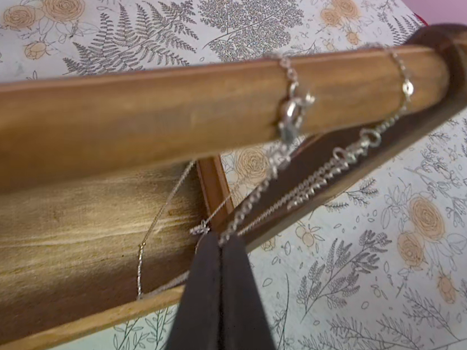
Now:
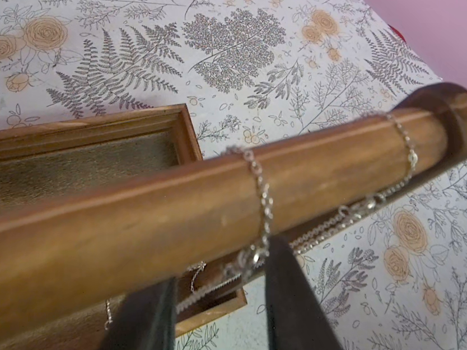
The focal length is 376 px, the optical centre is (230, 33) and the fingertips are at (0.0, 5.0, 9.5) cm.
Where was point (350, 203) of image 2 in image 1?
[342, 136]
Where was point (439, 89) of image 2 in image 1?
[442, 27]
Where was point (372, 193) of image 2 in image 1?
[364, 127]
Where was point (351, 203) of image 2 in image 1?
[343, 137]
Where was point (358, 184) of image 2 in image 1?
[344, 106]
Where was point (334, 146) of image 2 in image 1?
[321, 66]
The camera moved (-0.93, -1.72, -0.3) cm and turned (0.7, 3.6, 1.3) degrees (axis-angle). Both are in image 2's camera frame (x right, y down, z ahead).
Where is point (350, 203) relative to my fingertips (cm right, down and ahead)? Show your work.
In image 1: (342, 136)
Lens distortion: small
Without the rotation = (342, 136) rotated by (-0.7, -3.6, -1.3) degrees = (319, 137)
Shift in y = 137 - 203 = -66 px
Pixels from centre = 137 - 33 = 104 px
Depth = (focal length * move down - pixels from centre * move ahead) / shift = (376 * (-1.72) - 104 * (-0.3)) / (-66) = (-646.72 - (-31.2)) / (-66) = -615.52 / (-66) = 9.3 cm
Right of the camera: about 3.0 cm
Down from the camera: about 3.9 cm
From the fingertips = (right, down, depth) - fingertips = (3.0, 3.9, 9.3) - (0.0, 5.0, 9.5) = (3.0, -1.1, -0.2) cm
Between the fingers? maybe
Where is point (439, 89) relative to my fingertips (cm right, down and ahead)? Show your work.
In image 1: (442, 27)
Lens distortion: small
Without the rotation = (442, 27) rotated by (-0.7, -3.6, -1.3) degrees = (412, 27)
Shift in y = 27 - 89 = -62 px
Pixels from centre = 27 - 33 = -6 px
Depth = (focal length * move down - pixels from centre * move ahead) / shift = (376 * (-1.72) - (-6) * (-0.3)) / (-62) = (-646.72 - 1.8) / (-62) = -648.52 / (-62) = 10.5 cm
Right of the camera = (x - centre x) * depth / focal length = (439 - 230) * 10.5 / 376 = 5.8 cm
Down from the camera = (y - centre y) * depth / focal length = (89 - 33) * 10.5 / 376 = 1.6 cm
From the fingertips = (right, down, depth) - fingertips = (5.8, 1.6, 10.5) - (0.0, 5.0, 9.5) = (5.8, -3.4, 1.0) cm
Between the fingers? no
